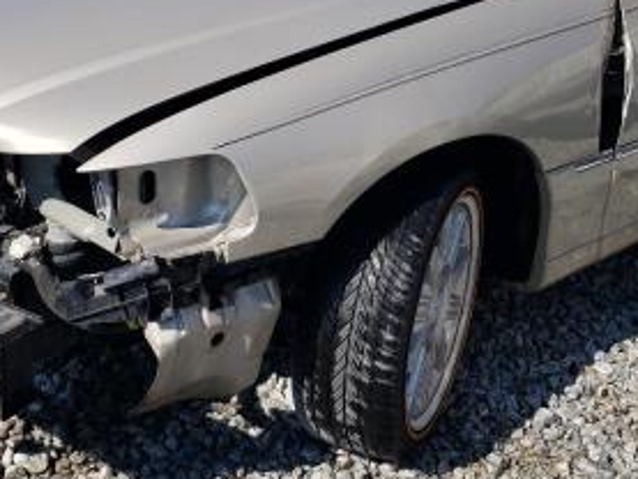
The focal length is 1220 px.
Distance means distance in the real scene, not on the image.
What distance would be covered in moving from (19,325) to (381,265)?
807 millimetres

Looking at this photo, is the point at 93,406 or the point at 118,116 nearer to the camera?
the point at 118,116

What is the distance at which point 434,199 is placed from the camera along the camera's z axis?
9.29ft

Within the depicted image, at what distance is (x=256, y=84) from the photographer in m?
2.55

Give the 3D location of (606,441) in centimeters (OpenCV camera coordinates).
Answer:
(77, 54, 332)

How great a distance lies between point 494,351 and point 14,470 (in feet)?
4.68

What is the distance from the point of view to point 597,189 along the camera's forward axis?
3325 mm

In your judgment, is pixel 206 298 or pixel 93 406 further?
pixel 93 406

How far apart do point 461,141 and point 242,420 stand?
950mm

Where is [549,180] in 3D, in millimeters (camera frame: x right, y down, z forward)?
(599, -153, 3151)

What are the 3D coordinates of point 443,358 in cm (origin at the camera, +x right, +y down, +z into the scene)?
(32, 30, 317)

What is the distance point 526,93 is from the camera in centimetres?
297

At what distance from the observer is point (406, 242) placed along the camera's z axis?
278 cm

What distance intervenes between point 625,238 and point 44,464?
1735mm

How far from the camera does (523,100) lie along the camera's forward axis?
9.74 feet

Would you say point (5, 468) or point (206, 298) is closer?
point (206, 298)

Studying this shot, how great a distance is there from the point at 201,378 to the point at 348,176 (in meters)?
0.53

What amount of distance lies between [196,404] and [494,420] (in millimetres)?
804

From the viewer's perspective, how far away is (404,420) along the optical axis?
297cm

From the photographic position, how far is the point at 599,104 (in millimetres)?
3213

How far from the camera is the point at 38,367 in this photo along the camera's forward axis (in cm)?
245
